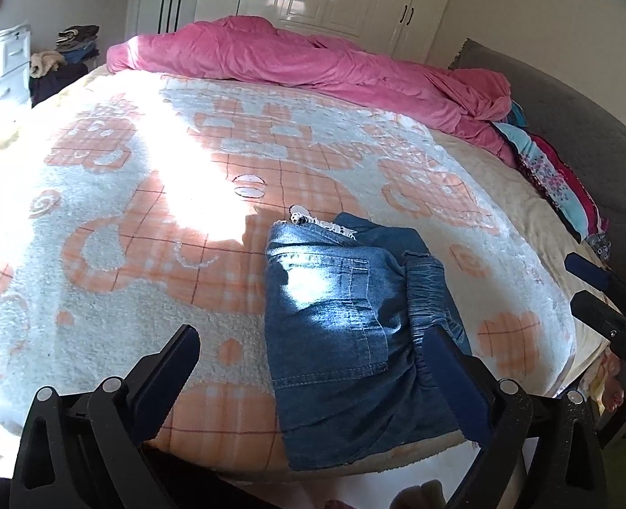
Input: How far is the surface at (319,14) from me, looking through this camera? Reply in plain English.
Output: In this image, the depth of the surface at (319,14) is roughly 189.0 cm.
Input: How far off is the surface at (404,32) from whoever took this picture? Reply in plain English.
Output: In this image, the depth of the surface at (404,32) is roughly 203.3 cm.
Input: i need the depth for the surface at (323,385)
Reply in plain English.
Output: The surface at (323,385) is at a depth of 15.5 cm.
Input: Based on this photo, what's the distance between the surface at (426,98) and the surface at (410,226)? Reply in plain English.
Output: Taking depth into account, the surface at (426,98) and the surface at (410,226) are 77.4 cm apart.
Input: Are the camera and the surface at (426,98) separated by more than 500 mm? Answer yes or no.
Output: yes
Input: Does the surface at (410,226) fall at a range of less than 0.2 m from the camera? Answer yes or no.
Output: no
